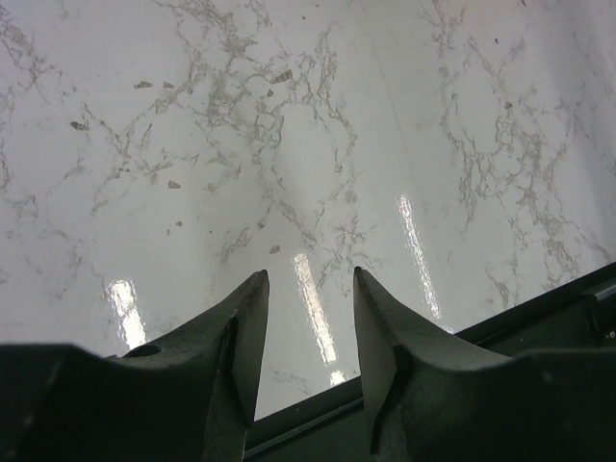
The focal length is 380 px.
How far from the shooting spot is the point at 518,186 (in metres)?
0.446

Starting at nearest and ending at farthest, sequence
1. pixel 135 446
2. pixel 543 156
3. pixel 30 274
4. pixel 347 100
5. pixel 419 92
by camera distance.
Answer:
pixel 135 446 < pixel 30 274 < pixel 347 100 < pixel 419 92 < pixel 543 156

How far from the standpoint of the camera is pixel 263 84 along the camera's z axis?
0.359 m

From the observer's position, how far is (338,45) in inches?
15.33

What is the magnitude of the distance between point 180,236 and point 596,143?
535 millimetres

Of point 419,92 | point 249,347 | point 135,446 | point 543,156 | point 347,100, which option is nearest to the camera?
point 135,446

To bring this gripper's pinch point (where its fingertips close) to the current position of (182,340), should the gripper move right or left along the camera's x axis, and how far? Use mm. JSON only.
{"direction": "left", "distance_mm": 26}

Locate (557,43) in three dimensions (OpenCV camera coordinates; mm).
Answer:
(324, -250, 494)

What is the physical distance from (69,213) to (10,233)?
4.3 cm

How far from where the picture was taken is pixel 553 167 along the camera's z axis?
0.468 metres

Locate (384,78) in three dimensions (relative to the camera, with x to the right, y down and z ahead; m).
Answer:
(0.077, -0.165, 0.403)

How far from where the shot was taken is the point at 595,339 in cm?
45.7

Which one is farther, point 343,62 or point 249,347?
point 343,62

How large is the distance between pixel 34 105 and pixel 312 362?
318 mm

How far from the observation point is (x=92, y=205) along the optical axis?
30.3 centimetres

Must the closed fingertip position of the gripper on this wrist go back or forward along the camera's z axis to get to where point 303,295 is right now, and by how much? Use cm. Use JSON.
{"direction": "forward", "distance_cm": 20.1}

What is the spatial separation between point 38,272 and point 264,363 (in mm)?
194

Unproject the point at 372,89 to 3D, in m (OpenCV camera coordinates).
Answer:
(0.063, -0.152, 0.397)

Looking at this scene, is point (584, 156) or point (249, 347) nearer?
point (249, 347)

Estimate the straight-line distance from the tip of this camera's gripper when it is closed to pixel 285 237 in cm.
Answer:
20.4

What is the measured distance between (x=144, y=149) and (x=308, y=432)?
0.947 feet

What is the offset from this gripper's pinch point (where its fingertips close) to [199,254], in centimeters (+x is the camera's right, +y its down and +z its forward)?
(-9.6, 0.1, 17.6)

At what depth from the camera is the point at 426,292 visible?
0.392 meters

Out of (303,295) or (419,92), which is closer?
(303,295)

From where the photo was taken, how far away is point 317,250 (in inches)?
14.14

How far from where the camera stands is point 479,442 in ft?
0.145

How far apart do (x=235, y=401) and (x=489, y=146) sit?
1.446 feet
